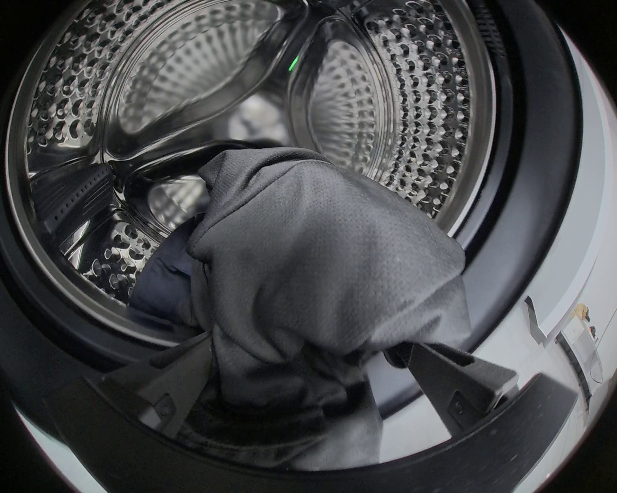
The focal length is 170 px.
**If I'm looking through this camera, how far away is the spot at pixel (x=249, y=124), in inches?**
7.3 in.

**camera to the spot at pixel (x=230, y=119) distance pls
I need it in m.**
0.172 m.

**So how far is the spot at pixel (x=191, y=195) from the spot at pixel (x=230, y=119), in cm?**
13.2 cm.

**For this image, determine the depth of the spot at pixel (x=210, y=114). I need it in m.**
0.159 m.

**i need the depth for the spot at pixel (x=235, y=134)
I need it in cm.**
18.9 cm.

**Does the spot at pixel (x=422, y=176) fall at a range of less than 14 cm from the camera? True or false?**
False.

